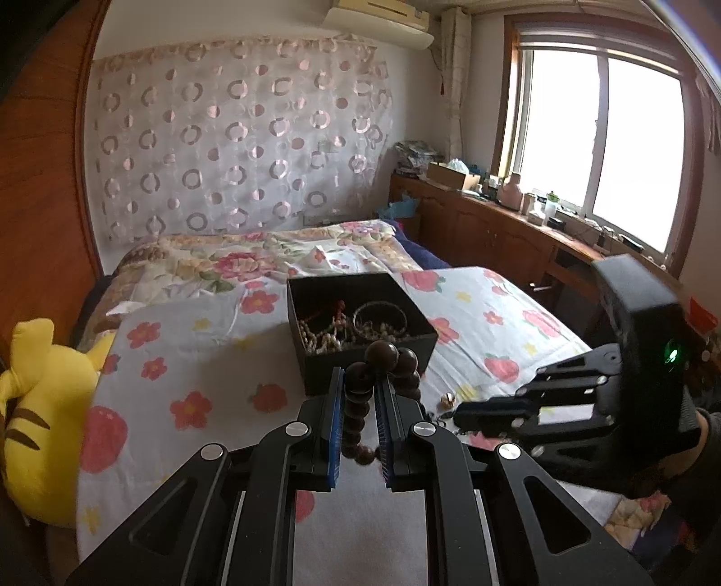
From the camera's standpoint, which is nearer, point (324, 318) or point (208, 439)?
point (208, 439)

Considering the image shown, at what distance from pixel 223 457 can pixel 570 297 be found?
1.538 metres

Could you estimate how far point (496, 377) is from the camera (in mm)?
287

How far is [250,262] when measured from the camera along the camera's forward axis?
1051 millimetres

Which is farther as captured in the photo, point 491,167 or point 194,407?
point 491,167

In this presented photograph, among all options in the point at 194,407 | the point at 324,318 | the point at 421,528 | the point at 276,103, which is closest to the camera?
the point at 421,528

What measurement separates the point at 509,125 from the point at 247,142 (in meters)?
1.880

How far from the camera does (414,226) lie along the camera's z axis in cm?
195.4

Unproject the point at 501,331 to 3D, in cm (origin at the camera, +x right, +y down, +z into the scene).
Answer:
(20.4, 3.6, 36.4)

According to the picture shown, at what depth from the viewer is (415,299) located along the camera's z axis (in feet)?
1.339

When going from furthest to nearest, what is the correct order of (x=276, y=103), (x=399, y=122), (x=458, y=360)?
(x=399, y=122) → (x=276, y=103) → (x=458, y=360)

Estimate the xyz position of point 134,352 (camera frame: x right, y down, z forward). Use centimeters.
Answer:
(-27.2, 5.5, 24.9)

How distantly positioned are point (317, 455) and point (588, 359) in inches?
7.93

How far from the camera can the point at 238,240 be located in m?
1.228

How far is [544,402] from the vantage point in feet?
0.511

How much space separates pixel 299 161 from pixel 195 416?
6.556ft

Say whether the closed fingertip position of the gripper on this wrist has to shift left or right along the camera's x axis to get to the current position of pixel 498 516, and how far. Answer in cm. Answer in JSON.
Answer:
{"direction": "right", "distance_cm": 3.7}

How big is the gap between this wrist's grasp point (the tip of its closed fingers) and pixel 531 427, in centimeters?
11.1

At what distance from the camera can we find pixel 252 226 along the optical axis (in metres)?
1.913

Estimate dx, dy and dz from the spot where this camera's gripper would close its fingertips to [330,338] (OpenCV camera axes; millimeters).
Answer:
(-29, -3, 147)

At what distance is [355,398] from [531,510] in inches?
3.45

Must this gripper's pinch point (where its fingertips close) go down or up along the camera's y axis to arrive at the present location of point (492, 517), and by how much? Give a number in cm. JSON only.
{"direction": "down", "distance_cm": 2.3}

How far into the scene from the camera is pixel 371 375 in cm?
11.6

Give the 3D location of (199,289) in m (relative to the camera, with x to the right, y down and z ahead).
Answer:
(-0.555, -0.061, 0.844)

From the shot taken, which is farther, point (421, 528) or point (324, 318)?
point (324, 318)

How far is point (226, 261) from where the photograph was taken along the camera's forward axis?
3.408 ft

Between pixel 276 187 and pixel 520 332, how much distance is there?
6.348 feet
